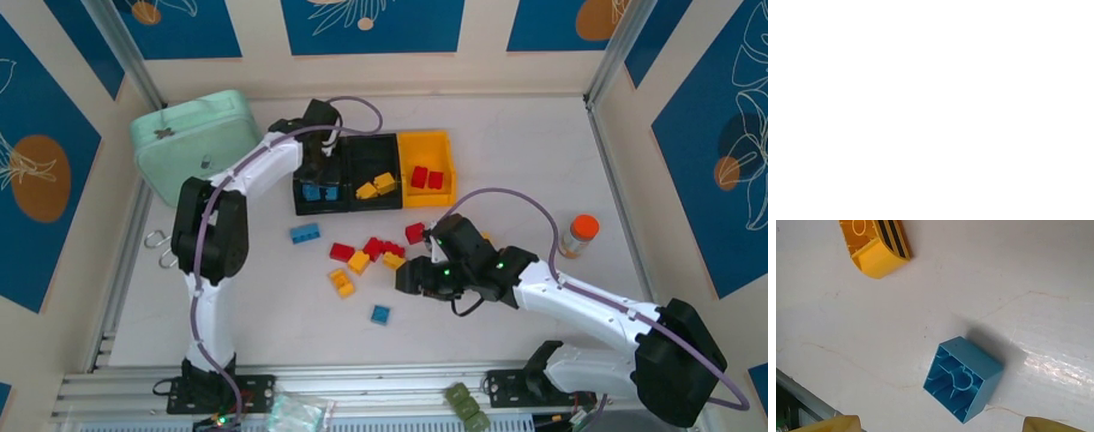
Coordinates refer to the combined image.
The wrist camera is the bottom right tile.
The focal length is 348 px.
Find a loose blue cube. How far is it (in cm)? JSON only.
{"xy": [962, 378], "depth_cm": 19.3}
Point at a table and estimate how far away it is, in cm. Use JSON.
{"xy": [1080, 300], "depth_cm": 15.6}
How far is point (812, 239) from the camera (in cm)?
28.9
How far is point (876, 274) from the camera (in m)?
0.224
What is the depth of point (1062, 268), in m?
0.159
